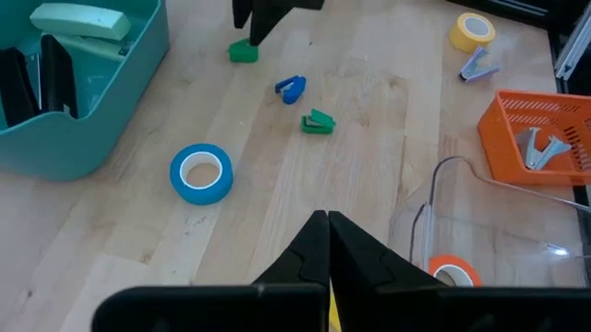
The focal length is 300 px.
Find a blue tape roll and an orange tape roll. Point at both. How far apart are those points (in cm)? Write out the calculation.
Blue tape roll: pixel (199, 153), depth ≈ 31.4 cm
Orange tape roll: pixel (450, 264), depth ≈ 29.6 cm
Difference in the image plane ≈ 27.8 cm
Depth difference = 31.4 - 29.6 = 1.8 cm
Straight-line distance = √(difference in the image plane² + depth difference²) = √(27.8² + 1.8²) = 27.9 cm
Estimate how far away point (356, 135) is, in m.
0.377
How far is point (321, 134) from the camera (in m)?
0.371
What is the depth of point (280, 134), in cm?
36.3
